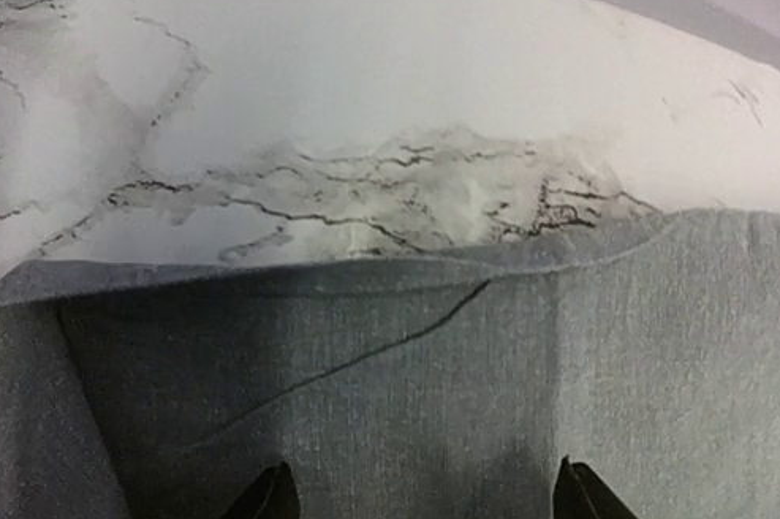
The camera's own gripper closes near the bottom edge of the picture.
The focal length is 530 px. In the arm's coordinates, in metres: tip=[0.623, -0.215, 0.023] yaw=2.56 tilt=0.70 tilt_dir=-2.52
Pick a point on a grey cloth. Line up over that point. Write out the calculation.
Grey cloth: pixel (722, 359)
Going straight down, the gripper lands at: (411, 479)
Offset right in the image: about 0.089 m
Offset up in the image: about 0.019 m
Image right, in the arm's axes = (cos(yaw), sin(yaw)) = (cos(2.56), sin(2.56)) = (-0.836, 0.549)
Image up, in the arm's axes = (-sin(yaw), cos(yaw)) = (-0.549, -0.836)
Move = offset right * image right + offset up * image up = 0.089 * (-0.836, 0.549) + 0.019 * (-0.549, -0.836) = (-0.085, 0.033) m
Goal = tip + move = (0.623, -0.215) + (-0.085, 0.033) = (0.538, -0.182) m
Distance to move = sqrt((-0.085)^2 + 0.033^2) = 0.091 m
Lined up already (within 0.02 m)? 0.091 >= 0.02, so no
